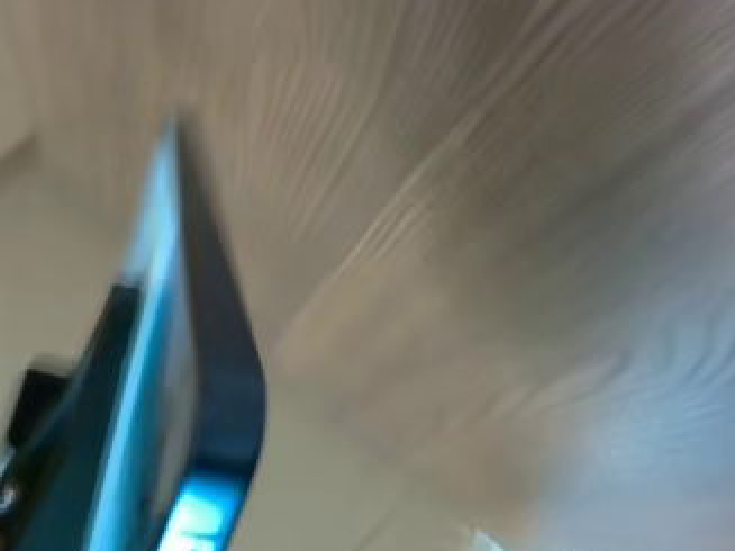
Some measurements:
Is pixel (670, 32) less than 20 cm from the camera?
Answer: nope
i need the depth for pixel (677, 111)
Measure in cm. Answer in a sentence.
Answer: In camera coordinates, pixel (677, 111) has a depth of 32.4 cm.
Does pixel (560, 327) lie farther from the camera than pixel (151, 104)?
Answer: nope
